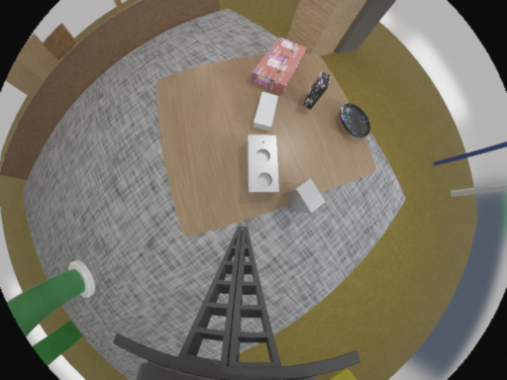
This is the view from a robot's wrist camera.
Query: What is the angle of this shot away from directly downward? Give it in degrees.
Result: 8 deg
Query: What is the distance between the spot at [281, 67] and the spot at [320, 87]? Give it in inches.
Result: 3.9 inches
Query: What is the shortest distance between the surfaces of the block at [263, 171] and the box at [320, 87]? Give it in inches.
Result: 4.3 inches
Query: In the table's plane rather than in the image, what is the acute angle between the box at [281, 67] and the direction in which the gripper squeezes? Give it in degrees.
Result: 66 deg
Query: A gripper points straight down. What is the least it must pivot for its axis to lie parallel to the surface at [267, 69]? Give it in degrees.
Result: 90 deg
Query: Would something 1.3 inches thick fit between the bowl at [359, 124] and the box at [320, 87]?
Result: yes
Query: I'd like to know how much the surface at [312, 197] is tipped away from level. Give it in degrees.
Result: 0 deg
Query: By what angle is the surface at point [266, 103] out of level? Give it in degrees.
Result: 0 deg
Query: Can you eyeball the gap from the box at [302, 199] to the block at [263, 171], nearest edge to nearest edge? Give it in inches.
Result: 0.6 inches
